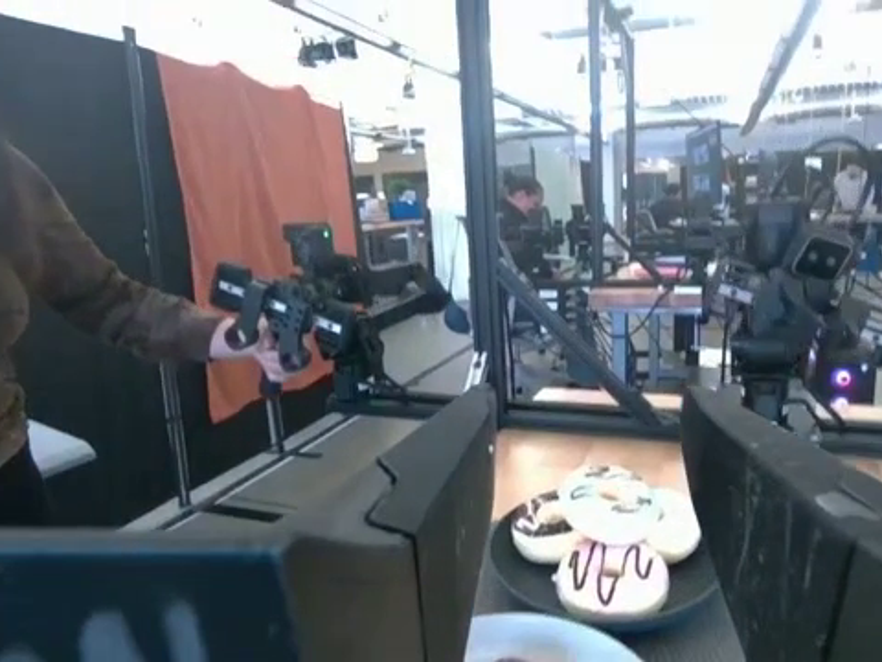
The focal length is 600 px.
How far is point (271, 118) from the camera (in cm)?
293.4
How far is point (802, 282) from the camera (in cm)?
57.2
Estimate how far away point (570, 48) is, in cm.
418.8
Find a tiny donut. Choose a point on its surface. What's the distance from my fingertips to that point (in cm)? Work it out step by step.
Where the fingertips would meet: at (589, 429), depth ≈ 10.9 cm
Tiny donut: at (546, 536), depth ≈ 49.7 cm
Forward = object depth - fingertip depth = 49.7 - 10.9 = 38.8 cm
Right of the fingertips ≈ 0.2 cm
Down from the fingertips ≈ 15.5 cm
Distance = sqrt(forward^2 + right^2 + down^2) = sqrt(38.8^2 + 0.2^2 + 15.5^2) = 41.8 cm
